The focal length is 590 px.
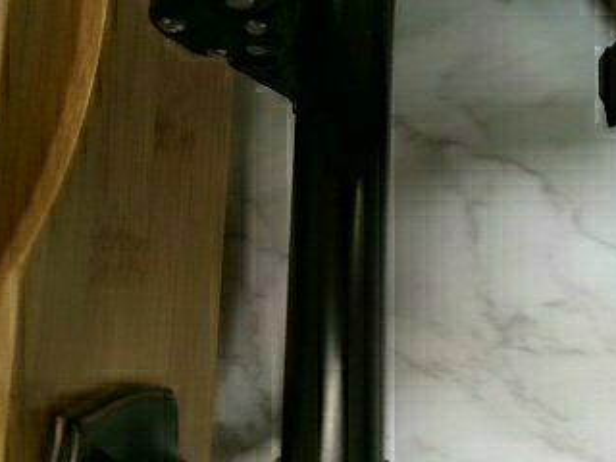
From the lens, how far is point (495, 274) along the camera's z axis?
0.203 metres

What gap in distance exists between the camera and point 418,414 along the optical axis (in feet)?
0.669

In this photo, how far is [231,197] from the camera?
229 millimetres

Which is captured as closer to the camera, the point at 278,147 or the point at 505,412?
the point at 505,412

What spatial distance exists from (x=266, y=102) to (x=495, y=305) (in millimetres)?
114

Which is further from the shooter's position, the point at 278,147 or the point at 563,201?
the point at 278,147

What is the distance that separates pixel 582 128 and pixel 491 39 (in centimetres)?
4.5

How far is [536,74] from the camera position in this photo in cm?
20.8

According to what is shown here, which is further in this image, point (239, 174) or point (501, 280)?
point (239, 174)

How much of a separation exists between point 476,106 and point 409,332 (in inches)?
3.32

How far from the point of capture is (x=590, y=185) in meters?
0.199

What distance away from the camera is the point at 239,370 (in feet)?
0.722

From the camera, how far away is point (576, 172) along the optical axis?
20.1 cm

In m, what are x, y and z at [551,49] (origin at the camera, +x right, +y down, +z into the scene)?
(0.086, -0.065, 0.207)

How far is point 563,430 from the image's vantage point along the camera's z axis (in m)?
0.193

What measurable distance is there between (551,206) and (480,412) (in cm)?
7.4

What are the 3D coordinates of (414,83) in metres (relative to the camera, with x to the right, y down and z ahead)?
(0.040, -0.055, 0.218)

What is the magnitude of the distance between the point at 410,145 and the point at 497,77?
0.039 meters

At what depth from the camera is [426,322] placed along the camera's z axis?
0.207m

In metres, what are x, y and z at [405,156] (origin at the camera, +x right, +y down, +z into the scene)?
(0.036, -0.027, 0.216)

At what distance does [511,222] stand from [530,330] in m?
0.037
